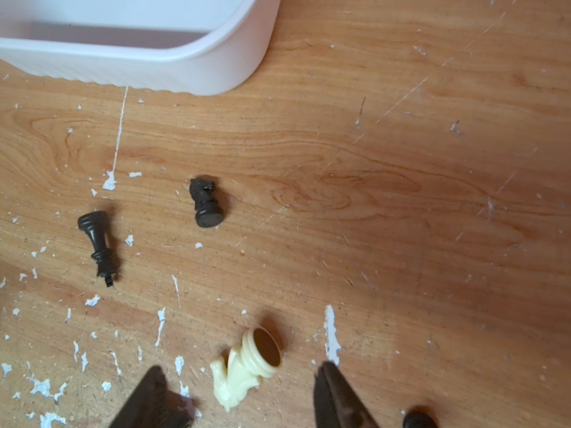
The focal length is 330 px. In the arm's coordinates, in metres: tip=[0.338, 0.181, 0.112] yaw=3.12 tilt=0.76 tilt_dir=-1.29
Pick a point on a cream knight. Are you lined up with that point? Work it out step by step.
Cream knight: pixel (259, 351)
Where the gripper would land if it went straight down: (292, 336)
Gap right in the picture ≈ -0.014 m
Gap up in the picture ≈ -0.005 m
Picture right, in the arm's axes = (cos(yaw), sin(yaw)) = (cos(3.12), sin(3.12)) = (-1.000, 0.022)
Picture up, in the arm's axes = (-sin(yaw), cos(yaw)) = (-0.022, -1.000)
Move = gap right × picture right + gap up × picture up = -0.014 × (-1.000, 0.022) + (-0.005) × (-0.022, -1.000) = (0.014, 0.005) m
Target = tip + move = (0.338, 0.181) + (0.014, 0.005) = (0.352, 0.186) m
Distance to move = √(0.014² + 0.005²) = 0.015 m
Lined up (within 0.02 m)? 0.015 < 0.02, so yes
